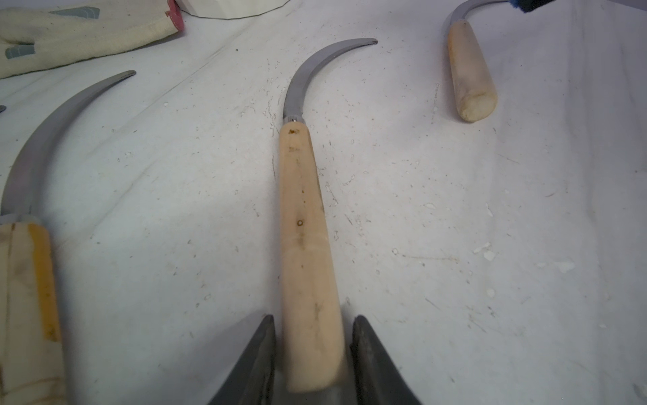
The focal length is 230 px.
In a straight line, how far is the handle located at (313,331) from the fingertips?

1.4 centimeters

